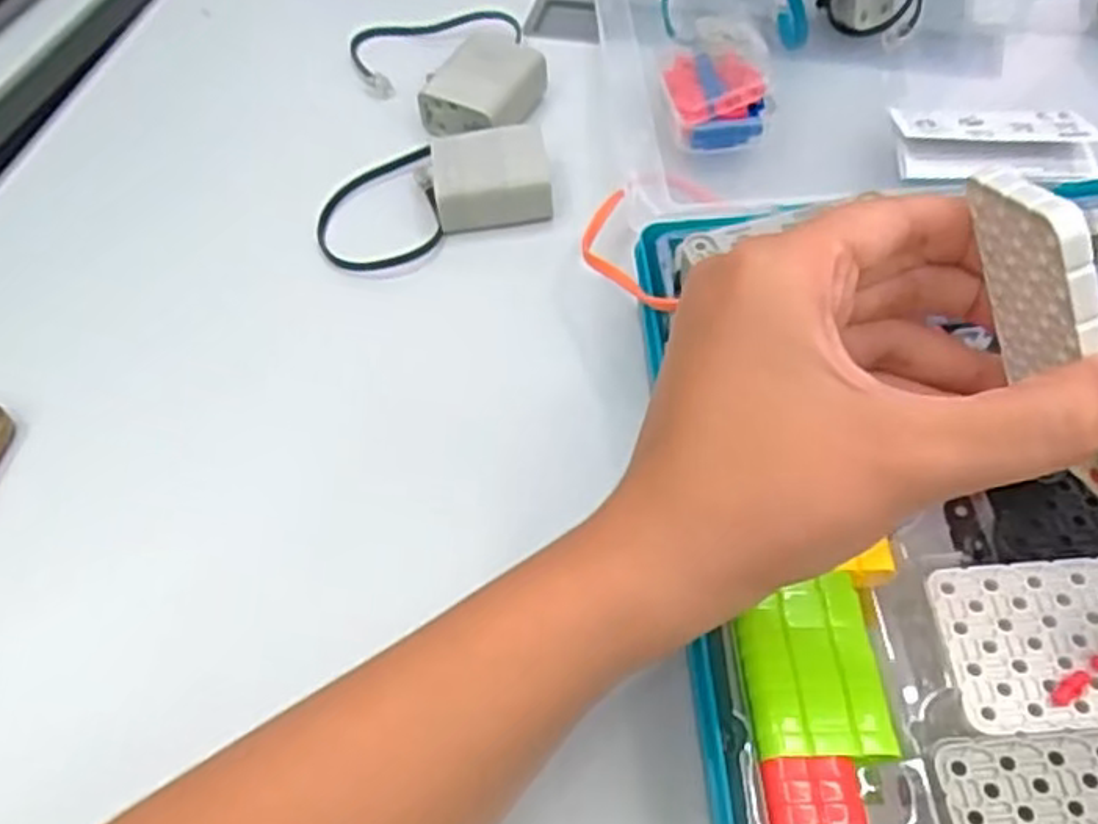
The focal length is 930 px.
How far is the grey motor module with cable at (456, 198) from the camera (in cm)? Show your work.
Edges: (315, 237), (550, 160)
Physical size ≈ 11.1 cm
Size in pixels = sqrt((550 - 315)^2 + (237 - 160)^2) = 247 px
Depth = focal length * physical size / size in pixels = 930 * 11.1 / 247 = 41.8 cm
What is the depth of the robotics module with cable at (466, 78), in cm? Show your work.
Edges: (365, 86), (545, 59)
Physical size ≈ 9.0 cm
Size in pixels = sqrt((545 - 365)^2 + (86 - 59)^2) = 182 px
Depth = focal length * physical size / size in pixels = 930 * 9.0 / 182 = 46.0 cm
